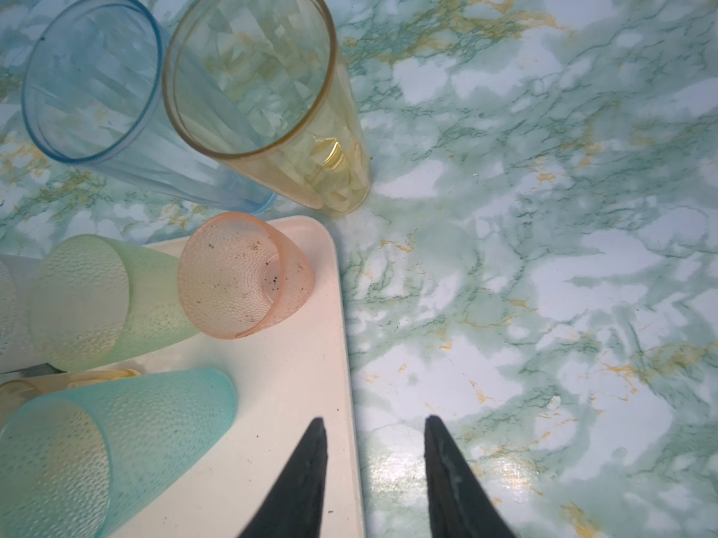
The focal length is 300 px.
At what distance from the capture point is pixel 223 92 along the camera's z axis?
0.547ft

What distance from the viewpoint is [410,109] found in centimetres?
25.7

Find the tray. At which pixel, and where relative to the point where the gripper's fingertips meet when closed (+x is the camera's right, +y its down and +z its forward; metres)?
[282,364], offset (-0.068, 0.028, 0.166)

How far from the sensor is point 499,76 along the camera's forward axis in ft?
0.793

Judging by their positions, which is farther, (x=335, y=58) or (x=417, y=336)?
(x=417, y=336)

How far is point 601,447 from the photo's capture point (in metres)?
0.205

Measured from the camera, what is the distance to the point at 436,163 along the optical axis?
248mm

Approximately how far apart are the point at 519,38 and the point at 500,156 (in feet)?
0.317

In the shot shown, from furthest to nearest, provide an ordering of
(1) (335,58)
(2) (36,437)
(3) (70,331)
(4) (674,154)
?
(4) (674,154), (3) (70,331), (2) (36,437), (1) (335,58)

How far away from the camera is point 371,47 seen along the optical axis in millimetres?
270

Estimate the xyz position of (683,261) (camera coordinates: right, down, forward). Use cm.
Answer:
(23.0, -0.5, 20.2)

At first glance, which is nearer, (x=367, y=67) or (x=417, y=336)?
(x=417, y=336)

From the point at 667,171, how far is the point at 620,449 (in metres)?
0.190

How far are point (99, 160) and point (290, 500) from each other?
0.164m

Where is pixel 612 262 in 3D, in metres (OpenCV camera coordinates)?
(0.186, -0.005, 0.212)

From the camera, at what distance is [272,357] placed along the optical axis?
264mm

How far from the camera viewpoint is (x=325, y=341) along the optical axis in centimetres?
25.4

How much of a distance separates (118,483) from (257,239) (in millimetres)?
152
